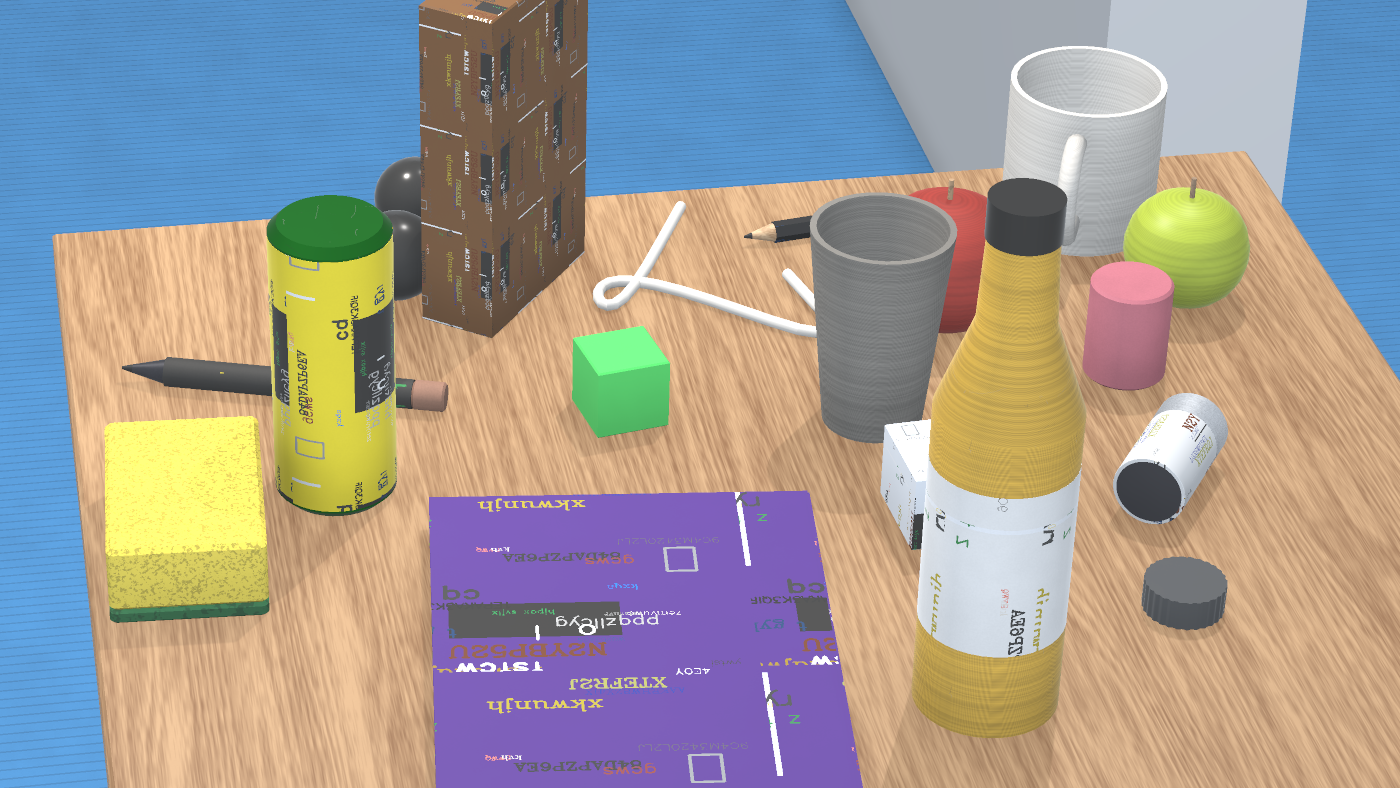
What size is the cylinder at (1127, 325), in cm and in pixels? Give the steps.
Real size ≈ 5.9 cm
Edge pixels: (1121, 389), (1134, 262)
Size in the image = √((1134 − 1121)² + (389 − 262)²) = 128 px
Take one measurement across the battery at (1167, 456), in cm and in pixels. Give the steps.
Real size ≈ 3.2 cm
Edge pixels: (1140, 438), (1201, 479)
Size in the image = √((1201 − 1140)² + (479 − 438)²) = 73 px
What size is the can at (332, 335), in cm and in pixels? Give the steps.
Real size ≈ 14.0 cm
Edge pixels: (328, 195), (338, 515)
Size in the image = √((338 − 328)² + (515 − 195)²) = 320 px
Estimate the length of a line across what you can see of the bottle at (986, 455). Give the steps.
Real size ≈ 5.9 cm
Edge pixels: (929, 451), (1081, 464)
Size in the image = √((1081 − 929)² + (464 − 451)²) = 153 px
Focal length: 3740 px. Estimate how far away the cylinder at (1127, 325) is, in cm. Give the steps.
Distance from the camera = focal length × real size / size in the image = 3740 × 5.9 / 128 = 172.4 cm
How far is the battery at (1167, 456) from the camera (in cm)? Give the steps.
Distance from the camera = focal length × real size / size in the image = 3740 × 3.2 / 73 = 163.9 cm
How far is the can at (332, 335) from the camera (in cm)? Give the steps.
Distance from the camera = focal length × real size / size in the image = 3740 × 14.0 / 320 = 163.6 cm
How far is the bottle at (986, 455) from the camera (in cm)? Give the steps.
Distance from the camera = focal length × real size / size in the image = 3740 × 5.9 / 153 = 144.2 cm
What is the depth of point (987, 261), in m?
1.41
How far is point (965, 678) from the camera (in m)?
1.49
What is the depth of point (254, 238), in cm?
182.6
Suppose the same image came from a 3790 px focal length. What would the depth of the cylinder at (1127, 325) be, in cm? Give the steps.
Distance from the camera = focal length × real size / size in the image = 3790 × 5.9 / 128 = 174.7 cm
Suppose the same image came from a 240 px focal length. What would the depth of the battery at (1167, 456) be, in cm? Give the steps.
Distance from the camera = focal length × real size / size in the image = 240 × 3.2 / 73 = 10.5 cm
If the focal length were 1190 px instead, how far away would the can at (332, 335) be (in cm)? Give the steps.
Distance from the camera = focal length × real size / size in the image = 1190 × 14.0 / 320 = 52.1 cm
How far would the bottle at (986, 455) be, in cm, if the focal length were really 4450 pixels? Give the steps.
Distance from the camera = focal length × real size / size in the image = 4450 × 5.9 / 153 = 171.6 cm
